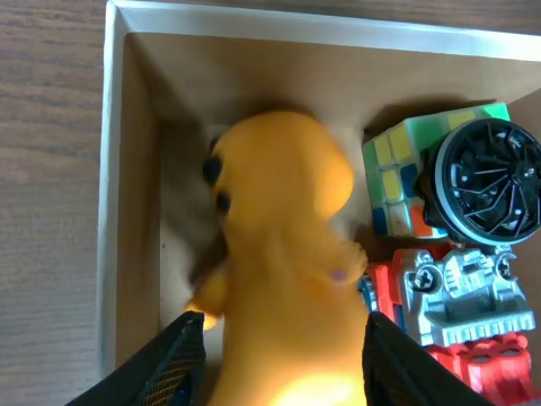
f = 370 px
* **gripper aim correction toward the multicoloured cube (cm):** right: 5.7, up: 1.7
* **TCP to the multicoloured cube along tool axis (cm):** 10.1
